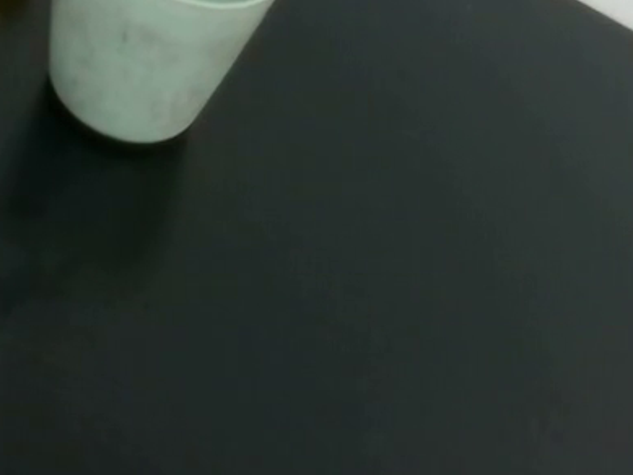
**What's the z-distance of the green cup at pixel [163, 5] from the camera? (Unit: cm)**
32.1 centimeters.

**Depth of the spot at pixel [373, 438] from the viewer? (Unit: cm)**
35.6 centimeters.

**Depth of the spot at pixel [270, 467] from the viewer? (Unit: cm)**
33.2 centimeters.

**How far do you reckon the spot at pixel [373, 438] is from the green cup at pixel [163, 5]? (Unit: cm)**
16.7 centimeters.

